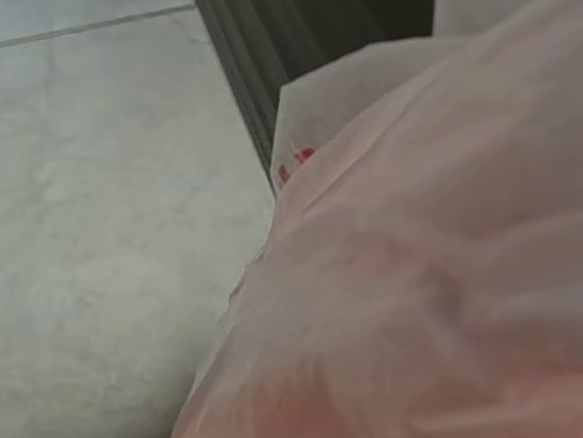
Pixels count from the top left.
What depth would a depth sensor at the camera report for the spot at pixel (177, 237) in centimetres? A rough figure will do. Reply in plain English.
That's 46cm.
Which is closer to where the photo was taken from, the spot at pixel (233, 170) or the spot at pixel (35, 25)? Reply in plain English.
the spot at pixel (35, 25)
How far off is the spot at pixel (119, 295) from the spot at pixel (225, 231) in centimetres? A rough figure will do. Reply in plain English.
Best guess: 8cm.
